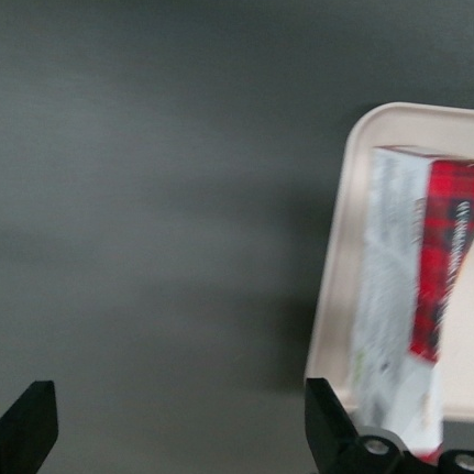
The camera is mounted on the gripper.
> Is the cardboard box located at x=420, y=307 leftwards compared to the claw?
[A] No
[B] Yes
A
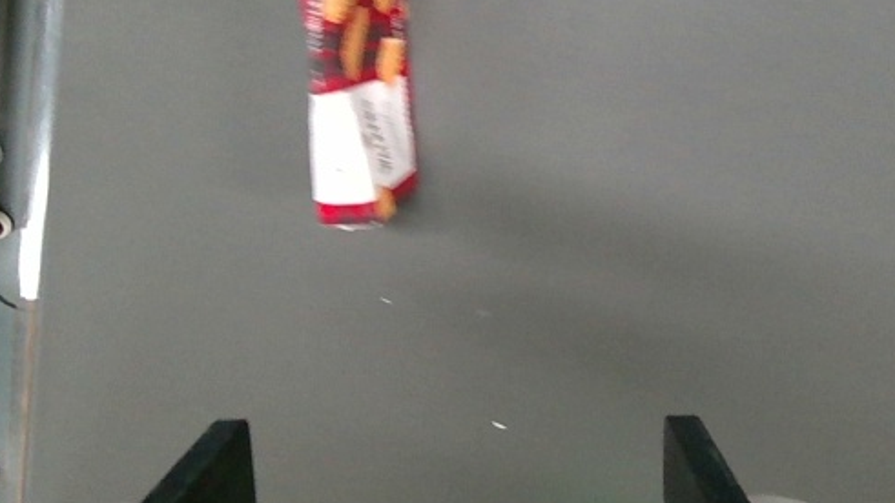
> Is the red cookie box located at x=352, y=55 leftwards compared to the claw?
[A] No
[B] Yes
B
